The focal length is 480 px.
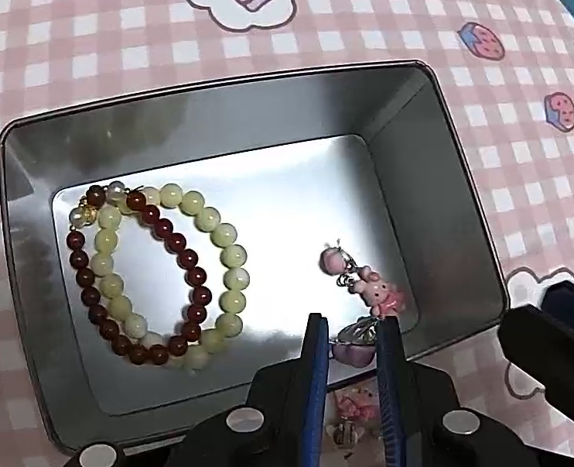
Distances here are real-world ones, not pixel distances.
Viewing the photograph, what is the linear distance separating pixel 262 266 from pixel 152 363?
0.059 metres

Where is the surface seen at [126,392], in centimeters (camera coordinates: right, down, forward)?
(-6.3, 6.1, 17.0)

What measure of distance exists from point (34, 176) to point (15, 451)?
0.361 ft

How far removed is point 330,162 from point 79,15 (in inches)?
5.65

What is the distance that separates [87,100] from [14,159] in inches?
3.03

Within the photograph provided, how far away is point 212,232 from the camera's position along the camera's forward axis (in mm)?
188

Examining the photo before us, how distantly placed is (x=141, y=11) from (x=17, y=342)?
6.29 inches

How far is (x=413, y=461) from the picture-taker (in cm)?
7.1

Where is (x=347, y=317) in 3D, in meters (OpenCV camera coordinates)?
(0.025, 0.035, 0.196)

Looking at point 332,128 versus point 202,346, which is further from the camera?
point 332,128

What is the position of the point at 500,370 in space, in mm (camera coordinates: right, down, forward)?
(101, 68, 207)

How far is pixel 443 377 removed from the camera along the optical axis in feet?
0.304

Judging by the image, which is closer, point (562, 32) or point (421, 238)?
point (421, 238)

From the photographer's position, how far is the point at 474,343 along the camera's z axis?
0.208 meters

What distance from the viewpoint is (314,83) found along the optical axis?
0.491ft

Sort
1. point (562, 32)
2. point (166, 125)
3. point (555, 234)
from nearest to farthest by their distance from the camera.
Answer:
point (166, 125), point (555, 234), point (562, 32)

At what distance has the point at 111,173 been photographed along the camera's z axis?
179 millimetres

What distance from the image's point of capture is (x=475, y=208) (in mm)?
145

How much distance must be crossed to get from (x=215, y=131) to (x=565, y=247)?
0.636 feet

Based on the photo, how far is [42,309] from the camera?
133mm

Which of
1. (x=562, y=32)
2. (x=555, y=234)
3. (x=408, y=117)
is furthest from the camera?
(x=562, y=32)

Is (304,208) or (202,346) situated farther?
(304,208)

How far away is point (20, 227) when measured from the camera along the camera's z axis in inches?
4.91
